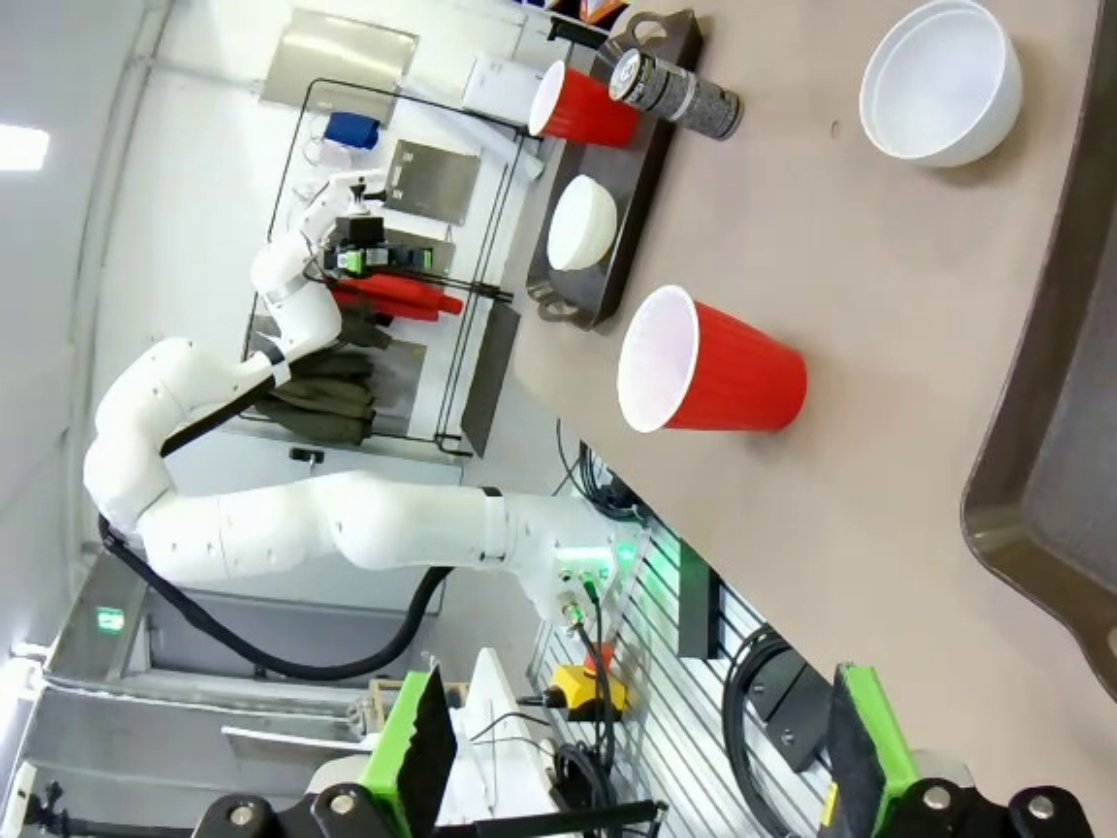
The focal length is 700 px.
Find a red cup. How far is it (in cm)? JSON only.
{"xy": [701, 369], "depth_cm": 41.8}
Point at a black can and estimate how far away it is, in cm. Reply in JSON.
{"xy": [648, 82], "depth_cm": 53.8}
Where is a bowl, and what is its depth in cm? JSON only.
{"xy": [941, 86], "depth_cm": 37.2}
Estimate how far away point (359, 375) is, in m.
3.69
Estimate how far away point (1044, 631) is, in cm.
29.7
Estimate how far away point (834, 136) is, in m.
0.47
